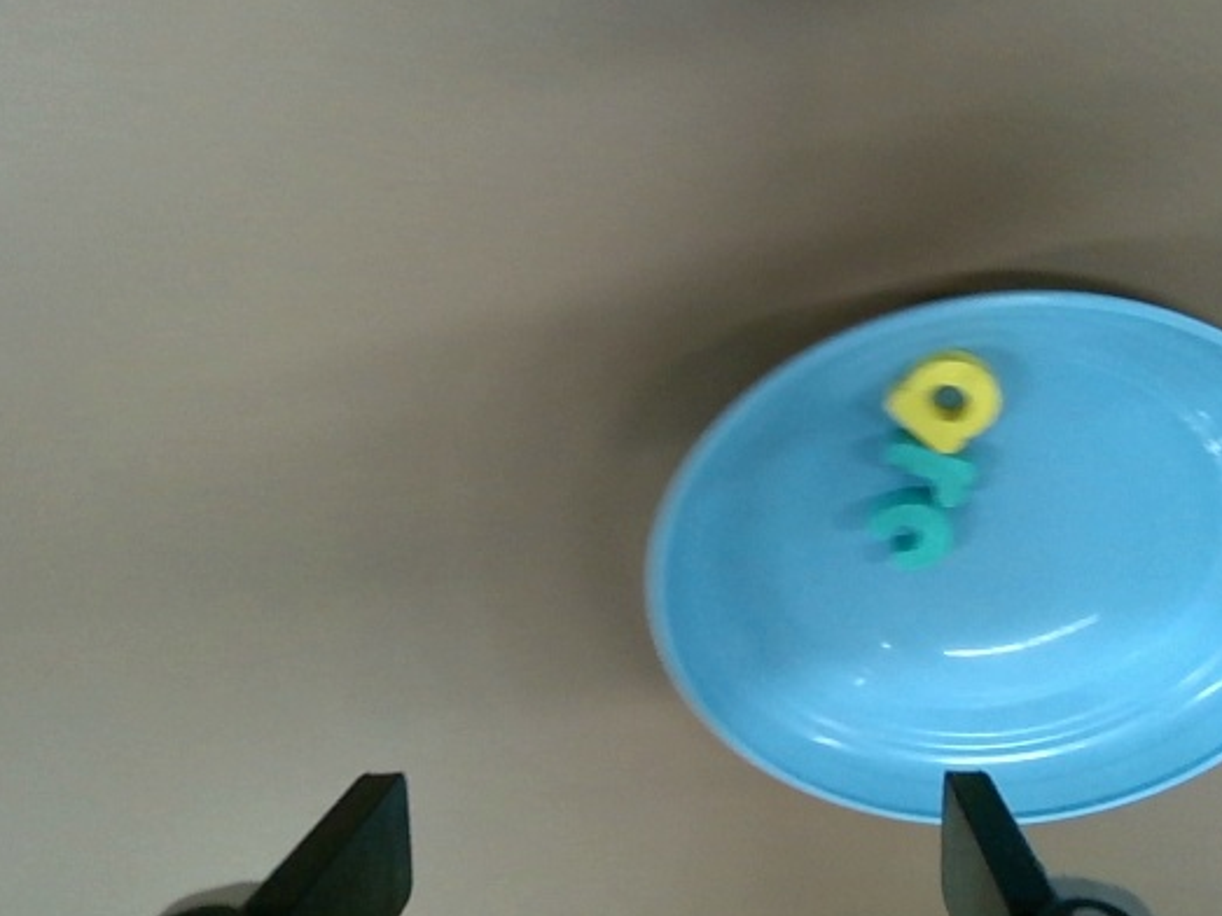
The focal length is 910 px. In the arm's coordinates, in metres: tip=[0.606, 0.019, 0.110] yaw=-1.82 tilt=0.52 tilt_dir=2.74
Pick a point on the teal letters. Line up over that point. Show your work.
Teal letters: at (928, 477)
Spot straight below the gripper: (725, 472)
Error right in the image ≈ 0.056 m
Error up in the image ≈ -0.008 m
Image right, in the arm's axes = (cos(yaw), sin(yaw)) = (cos(-1.82), sin(-1.82)) = (-0.247, -0.969)
Image up, in the arm's axes = (-sin(yaw), cos(yaw)) = (0.969, -0.247)
Move = error right × image right + error up × image up = 0.056 × (-0.247, -0.969) + (-0.008) × (0.969, -0.247) = (-0.022, -0.052) m
New position = tip + move = (0.606, 0.019) + (-0.022, -0.052) = (0.584, -0.033) m
Distance to move = √((-0.022)² + (-0.052)²) = 0.056 m
Lined up to begin with (within 0.02 m)? 0.056 ≥ 0.02, so no
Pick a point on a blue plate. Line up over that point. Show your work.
Blue plate: at (1150, 557)
Spot straight below the gripper: (725, 472)
Error right in the image ≈ 0.123 m
Error up in the image ≈ -0.034 m
Image right, in the arm's axes = (cos(yaw), sin(yaw)) = (cos(-1.82), sin(-1.82)) = (-0.247, -0.969)
Image up, in the arm's axes = (-sin(yaw), cos(yaw)) = (0.969, -0.247)
Move = error right × image right + error up × image up = 0.123 × (-0.247, -0.969) + (-0.034) × (0.969, -0.247) = (-0.063, -0.111) m
New position = tip + move = (0.606, 0.019) + (-0.063, -0.111) = (0.543, -0.092) m
Distance to move = √((-0.063)² + (-0.111)²) = 0.128 m
Lined up to begin with (within 0.02 m)? 0.128 ≥ 0.02, so no
